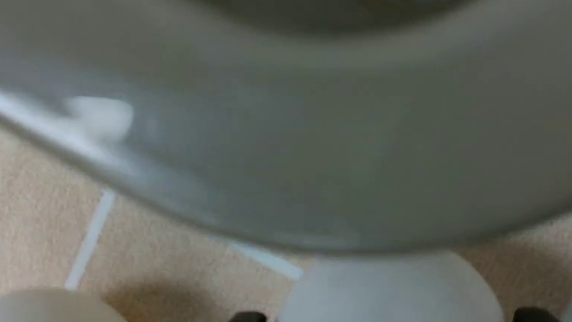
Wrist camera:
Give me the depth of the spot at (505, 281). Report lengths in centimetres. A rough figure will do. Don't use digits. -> thirteen centimetres
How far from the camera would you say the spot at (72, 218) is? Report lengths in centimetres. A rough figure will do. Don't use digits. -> sixteen centimetres
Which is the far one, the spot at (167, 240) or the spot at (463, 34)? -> the spot at (167, 240)
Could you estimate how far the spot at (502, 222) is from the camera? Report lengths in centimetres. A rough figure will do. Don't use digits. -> four centimetres
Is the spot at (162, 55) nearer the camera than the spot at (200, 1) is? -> yes
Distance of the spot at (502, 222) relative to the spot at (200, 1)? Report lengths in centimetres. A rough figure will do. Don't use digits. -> eleven centimetres
